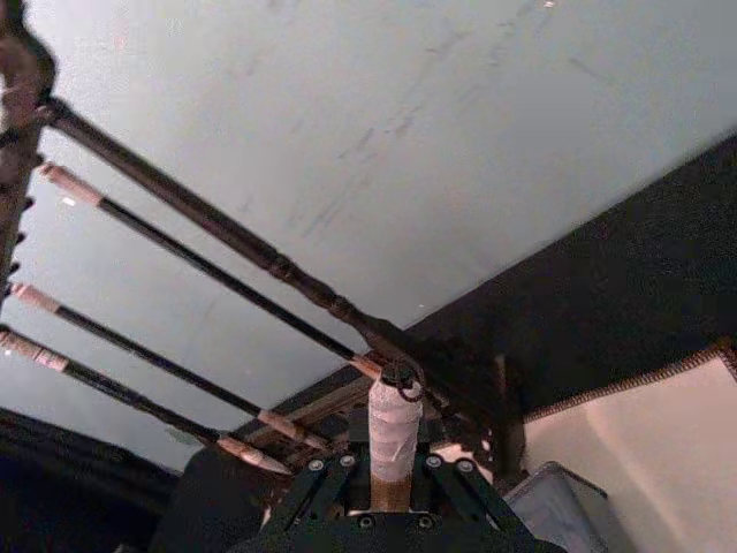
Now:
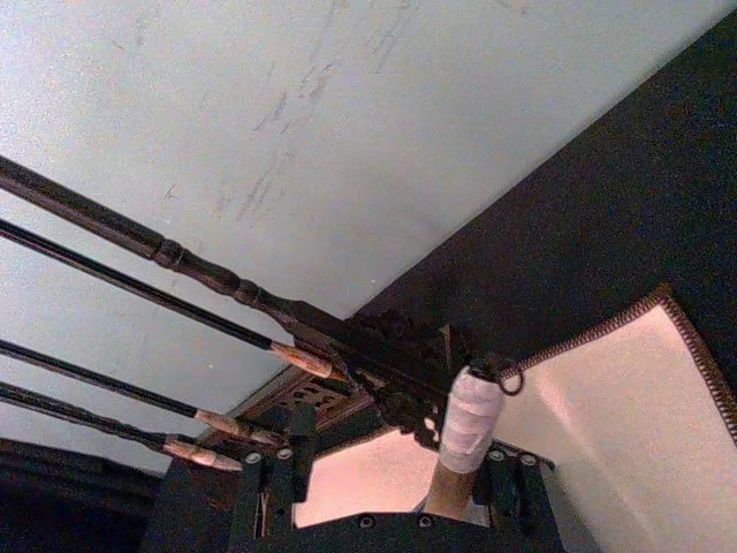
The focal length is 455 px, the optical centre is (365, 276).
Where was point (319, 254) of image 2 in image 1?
[375, 275]
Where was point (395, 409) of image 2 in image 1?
[457, 428]
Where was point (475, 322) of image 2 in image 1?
[526, 355]
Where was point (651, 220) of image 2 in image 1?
[711, 278]
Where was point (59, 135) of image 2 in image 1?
[158, 144]
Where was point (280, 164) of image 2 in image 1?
[355, 189]
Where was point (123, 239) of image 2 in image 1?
[246, 249]
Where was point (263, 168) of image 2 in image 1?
[338, 192]
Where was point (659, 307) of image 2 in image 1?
[718, 359]
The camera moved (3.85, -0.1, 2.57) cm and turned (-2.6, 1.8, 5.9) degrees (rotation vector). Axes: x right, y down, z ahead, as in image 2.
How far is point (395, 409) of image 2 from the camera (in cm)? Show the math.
Same point in image 1: (457, 428)
Lens distortion: small
Without the rotation = (457, 428) rotated by (2.6, -1.8, -5.9) degrees = (455, 395)
Disparity in x = 455 - 395 = 60 px
Pixels from centre = 455 - 365 = 90 px
Depth = (focal length * move right - pixels from centre * move ahead) / disparity = (455 * 3.85 - 90 * 2.57) / 60 = (1751.75 - 231.3) / 60 = 1520.45 / 60 = 25.3 cm
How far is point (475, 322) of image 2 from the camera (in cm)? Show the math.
Same point in image 1: (526, 355)
Lens distortion: small
Without the rotation = (526, 355) rotated by (2.6, -1.8, -5.9) degrees = (515, 317)
Disparity in x = 515 - 475 = 40 px
Pixels from centre = 515 - 365 = 150 px
Depth = (focal length * move right - pixels from centre * move ahead) / disparity = (455 * 3.85 - 150 * 2.57) / 40 = (1751.75 - 385.5) / 40 = 1366.25 / 40 = 34.2 cm
